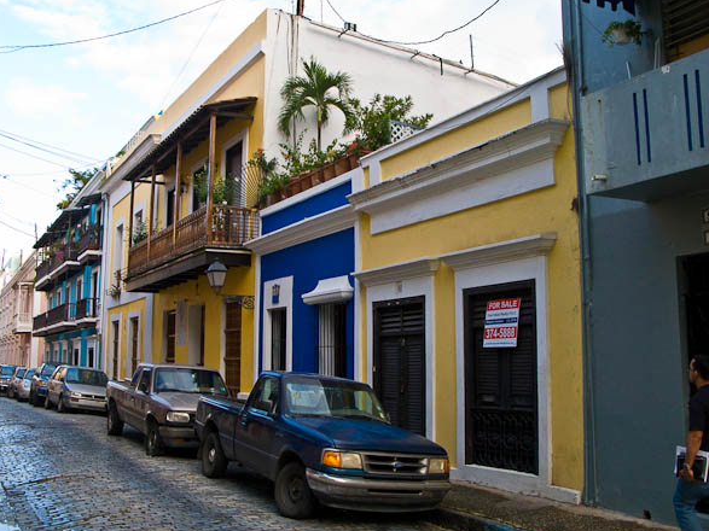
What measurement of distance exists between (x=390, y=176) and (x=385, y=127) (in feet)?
6.05

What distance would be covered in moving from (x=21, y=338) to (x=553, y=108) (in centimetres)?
5493

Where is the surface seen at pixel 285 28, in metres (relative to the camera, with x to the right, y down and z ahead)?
(-1.63, -5.63, 17.49)

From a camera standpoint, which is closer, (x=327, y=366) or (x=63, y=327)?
(x=327, y=366)

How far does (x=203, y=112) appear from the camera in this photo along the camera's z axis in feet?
54.6

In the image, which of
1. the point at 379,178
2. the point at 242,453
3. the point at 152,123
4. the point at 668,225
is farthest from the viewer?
the point at 152,123

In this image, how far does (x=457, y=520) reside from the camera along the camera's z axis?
7655 mm

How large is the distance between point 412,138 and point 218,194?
6633 millimetres

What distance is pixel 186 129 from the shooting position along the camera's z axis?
1775 cm

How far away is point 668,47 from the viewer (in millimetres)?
8134

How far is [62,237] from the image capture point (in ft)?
131

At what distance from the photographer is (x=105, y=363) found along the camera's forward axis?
29.3m

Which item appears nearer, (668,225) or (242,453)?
(668,225)

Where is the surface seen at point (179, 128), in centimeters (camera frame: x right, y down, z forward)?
(-418, -327, 1762)

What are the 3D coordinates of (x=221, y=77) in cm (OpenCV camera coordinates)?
(-350, -495, 1947)

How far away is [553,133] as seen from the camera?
8.83 metres

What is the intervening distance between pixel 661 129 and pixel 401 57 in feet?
44.1

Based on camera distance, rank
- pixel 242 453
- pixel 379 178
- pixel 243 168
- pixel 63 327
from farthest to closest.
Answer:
pixel 63 327 > pixel 243 168 > pixel 379 178 > pixel 242 453

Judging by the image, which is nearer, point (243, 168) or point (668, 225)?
point (668, 225)

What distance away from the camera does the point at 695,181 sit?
270 inches

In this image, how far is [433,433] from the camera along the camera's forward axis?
34.4 ft

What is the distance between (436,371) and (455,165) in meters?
2.93

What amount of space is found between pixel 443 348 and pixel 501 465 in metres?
1.85
